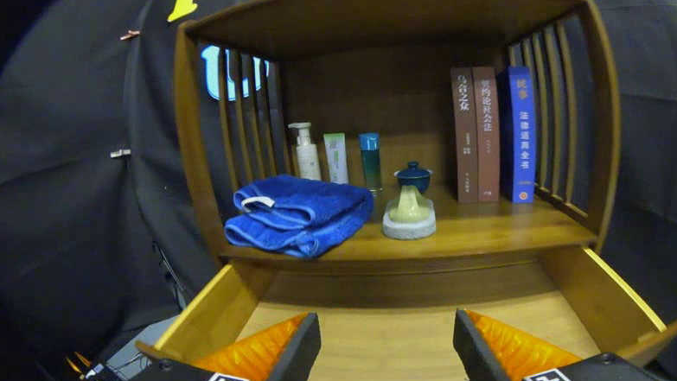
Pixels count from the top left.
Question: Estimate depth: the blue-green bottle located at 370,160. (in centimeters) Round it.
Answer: 55 centimeters

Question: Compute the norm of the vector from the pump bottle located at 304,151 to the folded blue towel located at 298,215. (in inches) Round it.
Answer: 9 inches

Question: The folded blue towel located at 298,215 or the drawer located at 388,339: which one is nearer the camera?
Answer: the drawer

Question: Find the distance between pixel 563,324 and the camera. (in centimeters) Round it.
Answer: 23 centimeters

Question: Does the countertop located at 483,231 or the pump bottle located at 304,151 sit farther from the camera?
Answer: the pump bottle

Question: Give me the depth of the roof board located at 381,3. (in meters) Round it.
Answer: 0.30 meters

